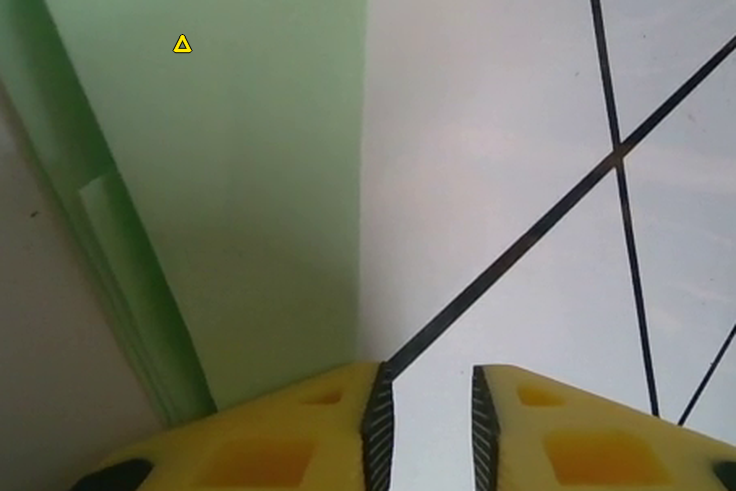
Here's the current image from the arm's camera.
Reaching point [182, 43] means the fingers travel 2.9 centimeters left, 5.2 centimeters up and 0.3 centimeters forward.
